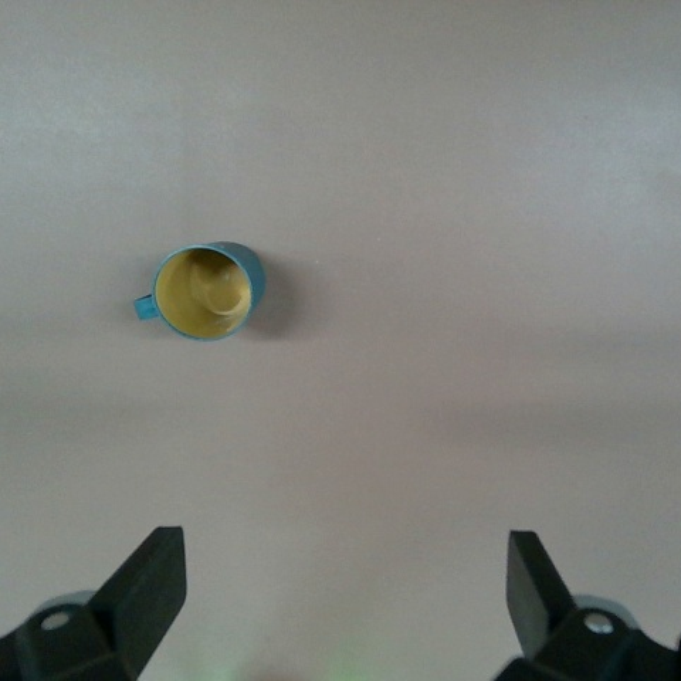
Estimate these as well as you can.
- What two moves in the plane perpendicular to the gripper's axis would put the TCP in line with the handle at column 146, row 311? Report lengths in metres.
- It's 0.196 metres to the left and 0.050 metres up.
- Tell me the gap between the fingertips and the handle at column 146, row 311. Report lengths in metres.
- Roughly 0.380 metres.
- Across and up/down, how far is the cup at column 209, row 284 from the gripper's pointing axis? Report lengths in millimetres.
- Aligning the claw with the cup at column 209, row 284 in the gripper's frame takes 165 millimetres to the left and 73 millimetres up.
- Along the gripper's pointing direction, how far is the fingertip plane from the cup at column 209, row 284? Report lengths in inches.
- Close to 15.7 inches.
